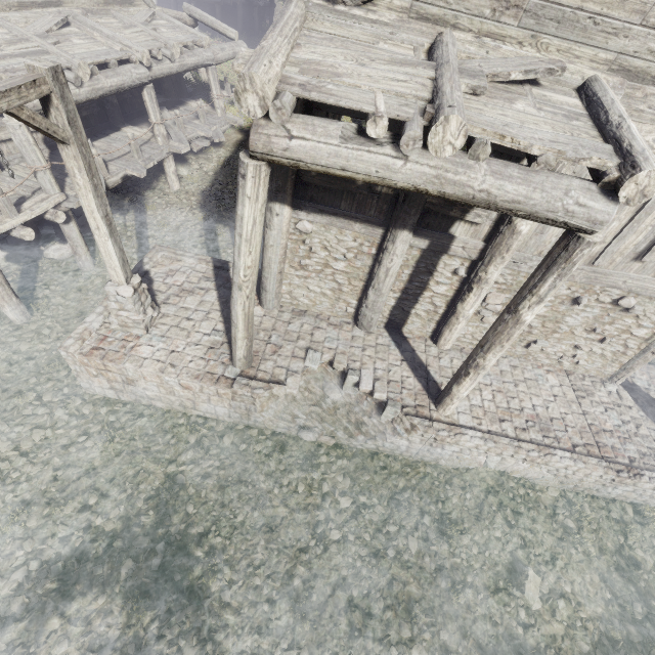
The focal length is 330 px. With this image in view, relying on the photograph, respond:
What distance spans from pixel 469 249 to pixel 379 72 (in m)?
3.97

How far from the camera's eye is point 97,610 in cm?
544

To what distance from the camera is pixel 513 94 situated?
14.5 feet

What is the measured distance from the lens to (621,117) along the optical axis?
4102 millimetres

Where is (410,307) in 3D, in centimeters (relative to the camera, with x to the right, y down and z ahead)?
(211, -51, 829)

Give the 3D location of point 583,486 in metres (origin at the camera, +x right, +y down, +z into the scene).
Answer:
(5.92, 3.67, 7.56)

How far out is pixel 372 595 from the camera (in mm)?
6020

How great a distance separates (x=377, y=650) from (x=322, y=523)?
2.08 m

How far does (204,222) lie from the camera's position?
40.2 ft

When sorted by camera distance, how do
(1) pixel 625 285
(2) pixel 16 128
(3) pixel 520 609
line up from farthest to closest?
1. (2) pixel 16 128
2. (1) pixel 625 285
3. (3) pixel 520 609

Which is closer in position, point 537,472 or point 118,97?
point 537,472

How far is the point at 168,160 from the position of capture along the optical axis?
12.3m

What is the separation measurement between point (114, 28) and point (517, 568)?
60.2ft

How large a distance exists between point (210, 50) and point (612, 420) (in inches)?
729

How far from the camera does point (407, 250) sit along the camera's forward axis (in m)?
7.13

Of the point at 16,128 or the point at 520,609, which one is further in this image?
the point at 16,128

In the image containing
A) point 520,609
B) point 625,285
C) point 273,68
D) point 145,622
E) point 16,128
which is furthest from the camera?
point 16,128

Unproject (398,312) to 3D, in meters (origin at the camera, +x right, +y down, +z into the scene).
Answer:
(1.84, -0.38, 8.48)

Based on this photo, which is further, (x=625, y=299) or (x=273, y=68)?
(x=625, y=299)

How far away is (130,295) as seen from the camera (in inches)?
264

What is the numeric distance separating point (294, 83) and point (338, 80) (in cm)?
54

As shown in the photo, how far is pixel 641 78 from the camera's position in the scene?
15.6 feet

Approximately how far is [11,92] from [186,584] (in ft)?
25.0
